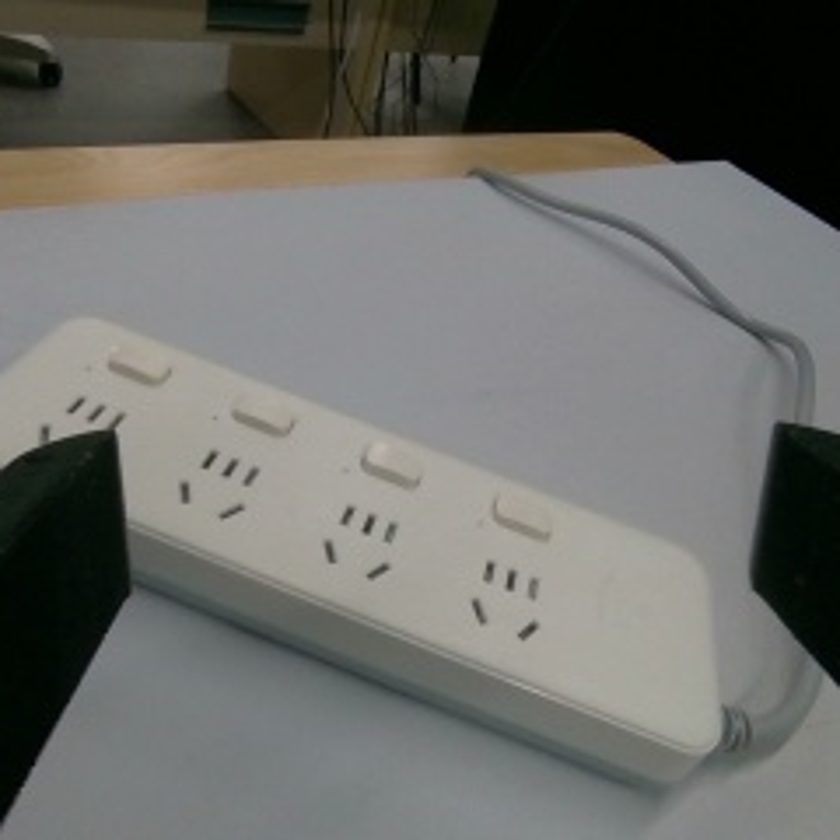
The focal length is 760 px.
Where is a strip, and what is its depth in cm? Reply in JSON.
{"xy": [320, 526], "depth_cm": 20.7}
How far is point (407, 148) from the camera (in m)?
0.54
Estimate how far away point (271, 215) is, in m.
0.39
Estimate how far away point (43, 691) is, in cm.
7.8
